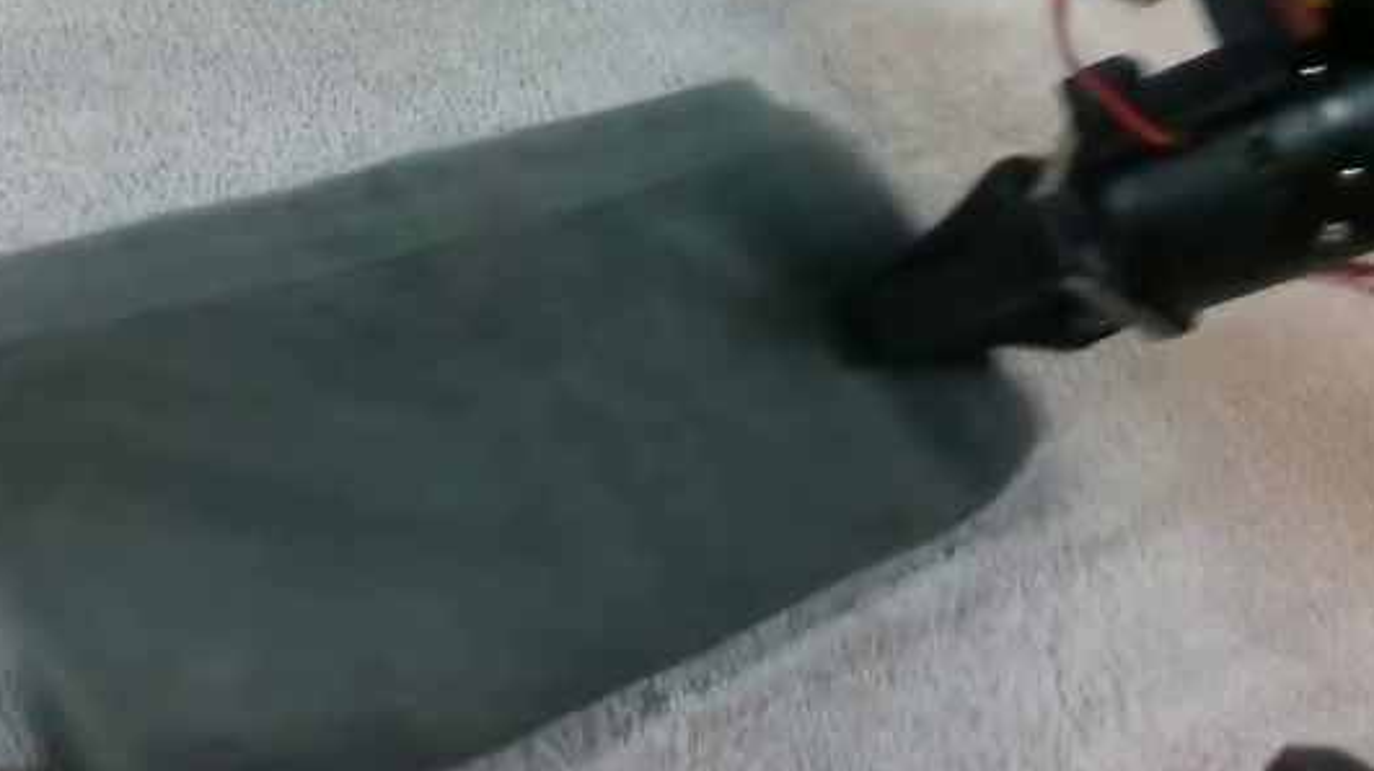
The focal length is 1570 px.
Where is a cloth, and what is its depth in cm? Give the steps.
Position in the image: (358, 474)
Endpoints: (363, 175), (571, 710)
Span in the image = √((571 - 363)² + (710 - 175)²) = 574 px
Real span ≈ 14.6 cm
Distance = focal length · real span / span in the image = 1570 · 14.6 / 574 = 39.9 cm
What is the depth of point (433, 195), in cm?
41.6
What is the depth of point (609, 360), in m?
0.413
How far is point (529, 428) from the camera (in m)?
0.393
